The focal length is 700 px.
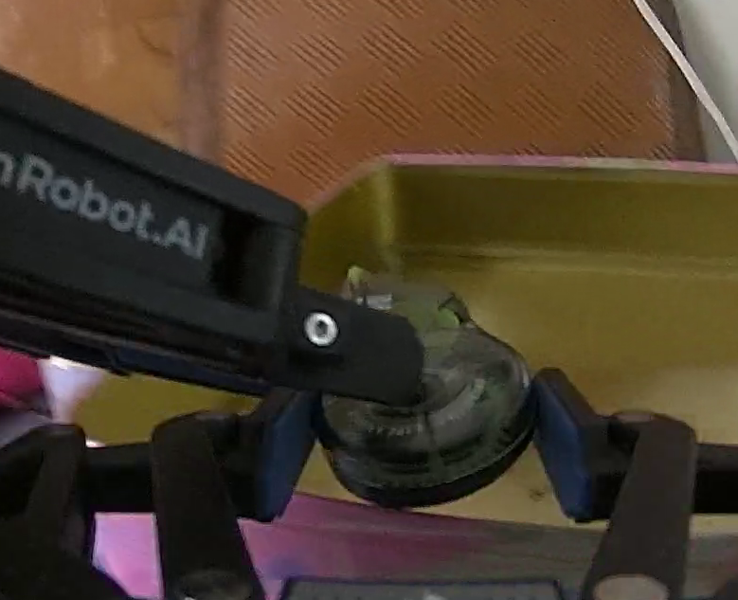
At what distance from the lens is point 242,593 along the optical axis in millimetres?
60

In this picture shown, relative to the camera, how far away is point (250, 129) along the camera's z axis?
0.476m

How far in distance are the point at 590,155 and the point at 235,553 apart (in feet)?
1.468

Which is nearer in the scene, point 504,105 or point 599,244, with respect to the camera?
point 599,244

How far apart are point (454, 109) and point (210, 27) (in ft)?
0.601

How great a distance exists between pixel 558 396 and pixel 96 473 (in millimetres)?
72

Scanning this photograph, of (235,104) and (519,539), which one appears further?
(235,104)

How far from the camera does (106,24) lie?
1.615 feet

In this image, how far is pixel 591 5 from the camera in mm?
445

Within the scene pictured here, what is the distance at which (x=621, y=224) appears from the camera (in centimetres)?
40.2

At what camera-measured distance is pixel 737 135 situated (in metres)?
0.506

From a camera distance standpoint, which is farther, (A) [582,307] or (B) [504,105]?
(B) [504,105]

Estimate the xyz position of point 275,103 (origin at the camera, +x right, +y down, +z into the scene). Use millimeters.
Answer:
(-66, -134, 471)

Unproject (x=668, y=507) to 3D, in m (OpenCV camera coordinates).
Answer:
(0.032, 0.024, 0.070)

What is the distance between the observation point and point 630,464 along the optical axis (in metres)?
0.082

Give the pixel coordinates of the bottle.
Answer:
[459,378]

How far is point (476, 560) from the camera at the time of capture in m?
0.138

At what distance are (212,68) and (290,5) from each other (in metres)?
0.071
